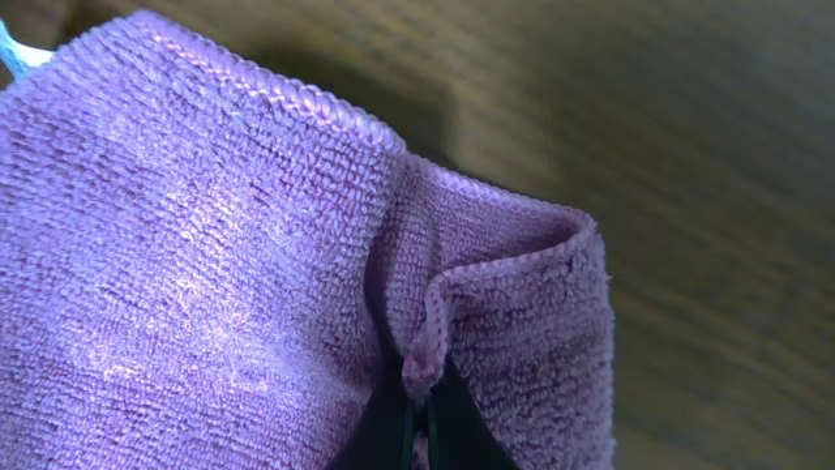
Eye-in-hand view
would the gripper's fingertips end up short of the small white tag seen at [21, 56] after going 0.7 inches forward? Return a boolean.
True
Are the robot's fingers to the right of the soft lilac cloth seen at [215, 200]? Return a boolean.
True
Tell me whether the small white tag seen at [21, 56] needs to go down or up in the image to reach the soft lilac cloth seen at [215, 200].
Down
Should the gripper move to the right or to the left in order to line up with the small white tag seen at [21, 56]?
Left
